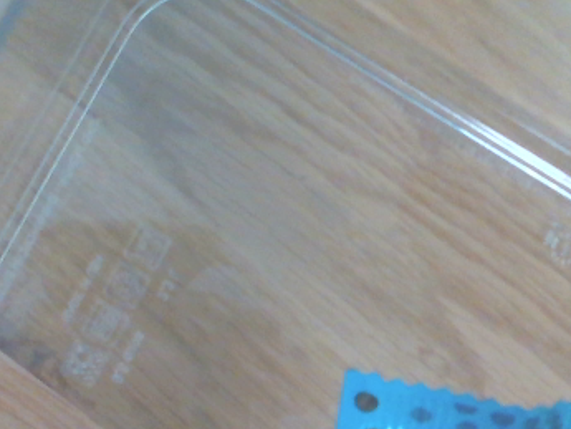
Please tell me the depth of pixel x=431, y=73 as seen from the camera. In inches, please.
Close to 9.3 in.
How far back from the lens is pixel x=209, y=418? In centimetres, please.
Depth: 22.0 cm.
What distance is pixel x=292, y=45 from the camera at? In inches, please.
Estimated at 8.9 in.
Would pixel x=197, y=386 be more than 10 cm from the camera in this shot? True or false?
True.
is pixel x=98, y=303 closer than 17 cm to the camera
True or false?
False.
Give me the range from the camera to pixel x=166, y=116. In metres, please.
I'd say 0.218 m.
